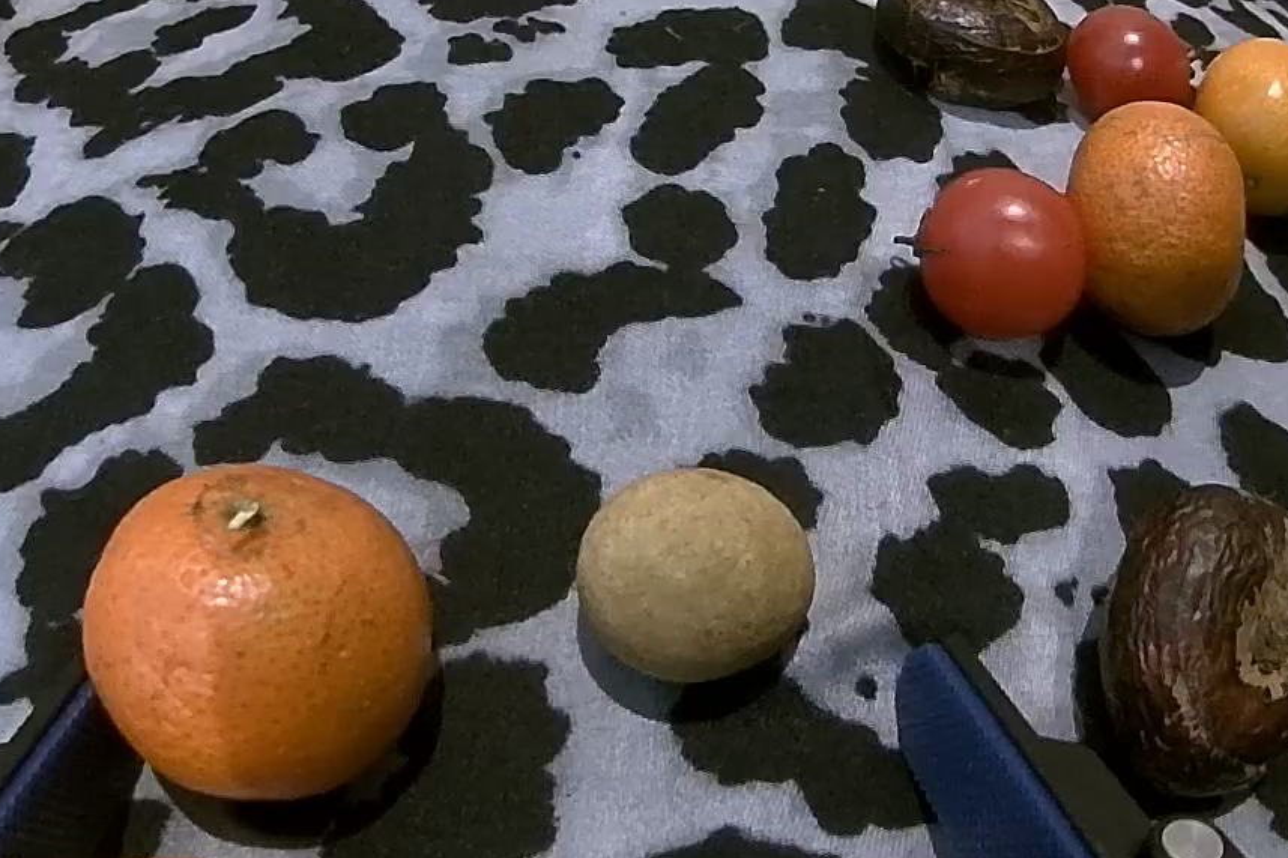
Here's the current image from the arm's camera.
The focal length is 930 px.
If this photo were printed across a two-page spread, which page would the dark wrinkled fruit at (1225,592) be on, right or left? right
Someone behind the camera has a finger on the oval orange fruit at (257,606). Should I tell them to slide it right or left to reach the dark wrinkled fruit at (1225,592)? right
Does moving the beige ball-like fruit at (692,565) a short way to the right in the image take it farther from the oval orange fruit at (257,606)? yes
